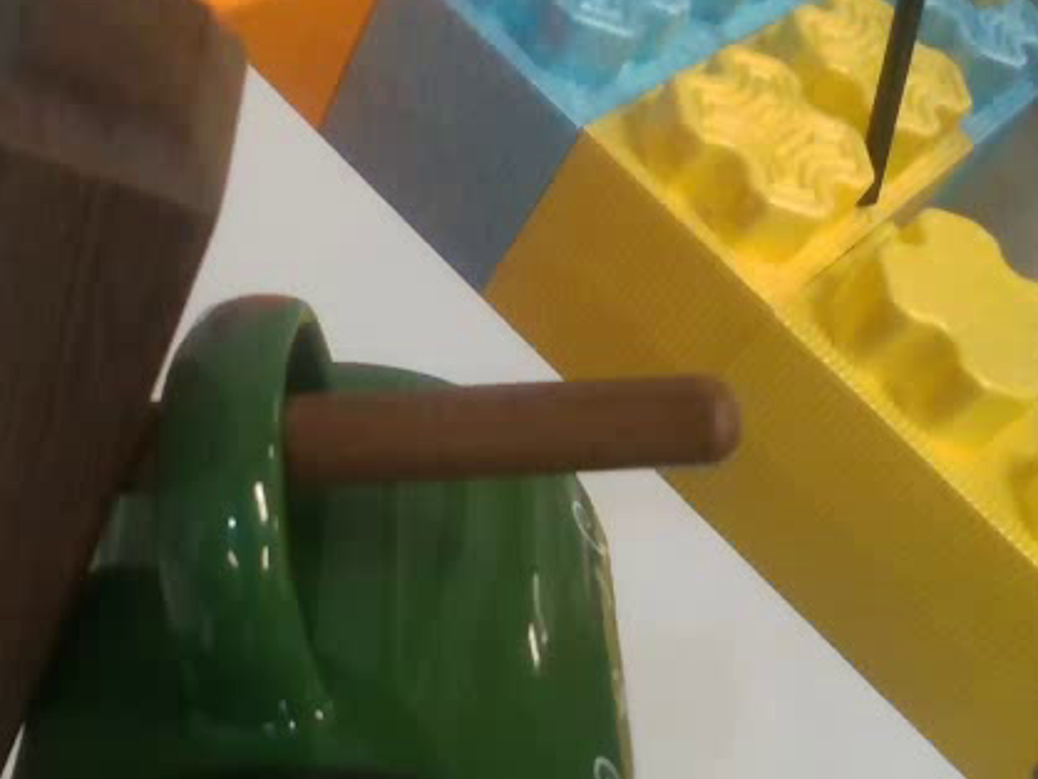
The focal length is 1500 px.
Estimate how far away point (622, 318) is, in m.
0.871
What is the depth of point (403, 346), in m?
0.553
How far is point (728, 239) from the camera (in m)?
0.821
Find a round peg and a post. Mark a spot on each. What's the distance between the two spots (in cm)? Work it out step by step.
Round peg: at (520, 425), depth ≈ 14.5 cm
Post: at (23, 432), depth ≈ 13.9 cm
Difference across the image ≈ 4.6 cm
Depth difference = 14.5 - 13.9 = 0.6 cm
Straight-line distance = sqrt(difference across the image^2 + depth difference^2) = sqrt(4.6^2 + 0.6^2) = 4.6 cm
